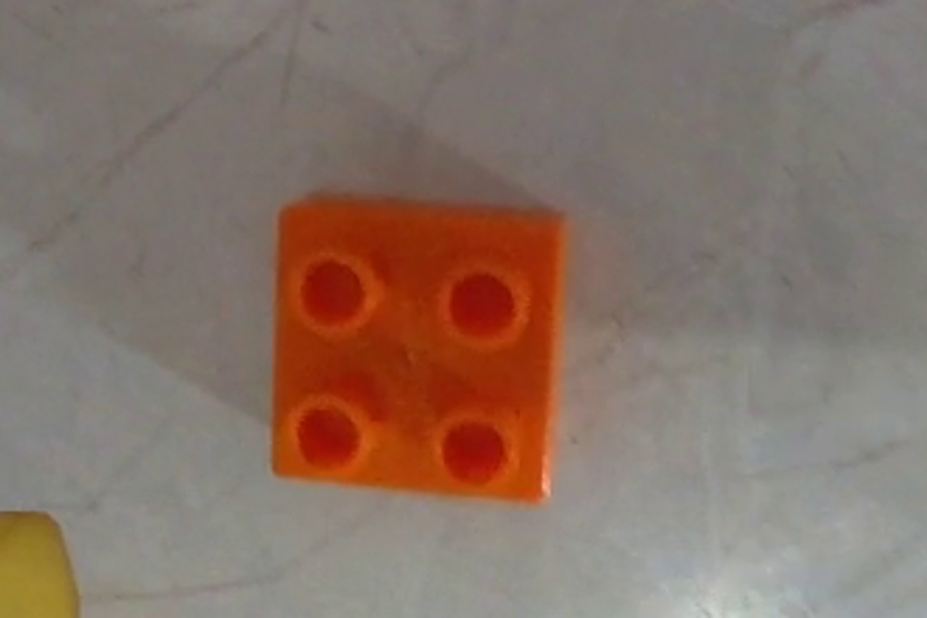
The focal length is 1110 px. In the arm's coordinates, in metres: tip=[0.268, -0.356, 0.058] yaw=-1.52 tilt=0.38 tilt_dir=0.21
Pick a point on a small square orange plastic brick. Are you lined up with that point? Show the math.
Small square orange plastic brick: pixel (417, 383)
Going straight down, the gripper lands at: (575, 429)
Offset right in the picture ≈ -0.017 m
Offset up in the picture ≈ 0.009 m
Picture right, in the arm's axes = (cos(yaw), sin(yaw)) = (cos(-1.52), sin(-1.52)) = (0.051, -0.999)
Picture up, in the arm's axes = (-sin(yaw), cos(yaw)) = (0.999, 0.051)
Move = offset right × picture right + offset up × picture up = -0.017 × (0.051, -0.999) + 0.009 × (0.999, 0.051) = (0.008, 0.017) m
New position = tip + move = (0.268, -0.356) + (0.008, 0.017) = (0.276, -0.339) m
Distance to move = √(0.008² + 0.017²) = 0.019 m
Lined up (within 0.02 m)? 0.019 < 0.02, so yes
